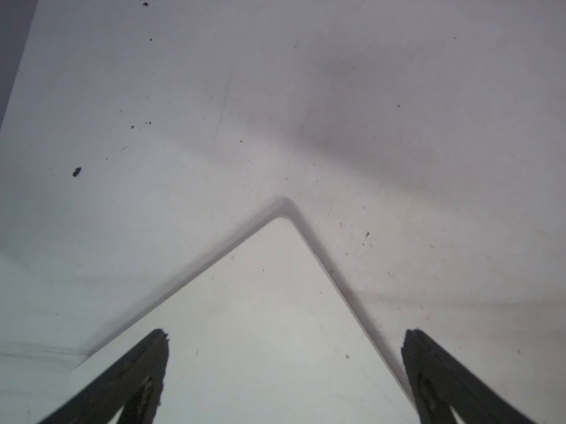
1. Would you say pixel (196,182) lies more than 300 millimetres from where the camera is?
No.
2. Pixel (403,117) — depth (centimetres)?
16 centimetres.
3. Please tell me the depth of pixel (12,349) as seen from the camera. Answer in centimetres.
21 centimetres.
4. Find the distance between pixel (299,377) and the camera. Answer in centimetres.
18 centimetres.
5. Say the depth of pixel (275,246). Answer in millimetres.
173 millimetres.
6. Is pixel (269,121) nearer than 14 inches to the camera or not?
Yes.
